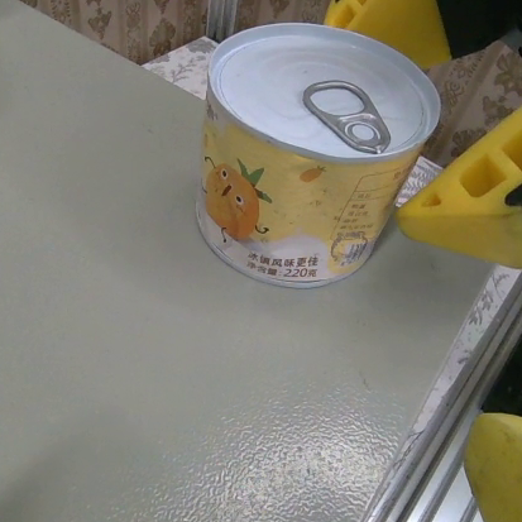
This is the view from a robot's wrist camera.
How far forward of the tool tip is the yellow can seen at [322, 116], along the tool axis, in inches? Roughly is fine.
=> Depth-wise, along the approach, the yellow can seen at [322, 116] lies in front of the fingers by 3 in.
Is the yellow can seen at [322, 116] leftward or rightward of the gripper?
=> The side of the gripper that the yellow can seen at [322, 116] is on is the right.
